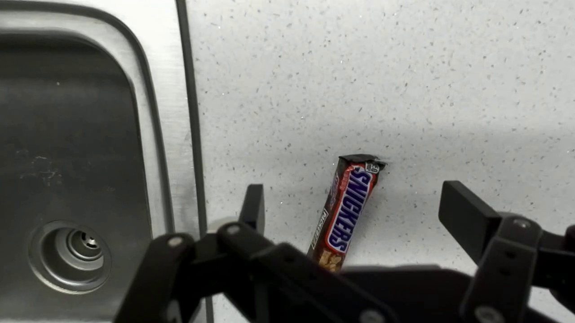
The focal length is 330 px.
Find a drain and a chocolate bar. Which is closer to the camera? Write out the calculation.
Drain: at (68, 252), depth ≈ 48.6 cm
Chocolate bar: at (360, 166), depth ≈ 25.6 cm
Compare the depths: 25.6 < 48.6
Closer: chocolate bar
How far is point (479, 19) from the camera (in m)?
0.245
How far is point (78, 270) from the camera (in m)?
0.482
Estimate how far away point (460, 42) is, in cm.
25.0
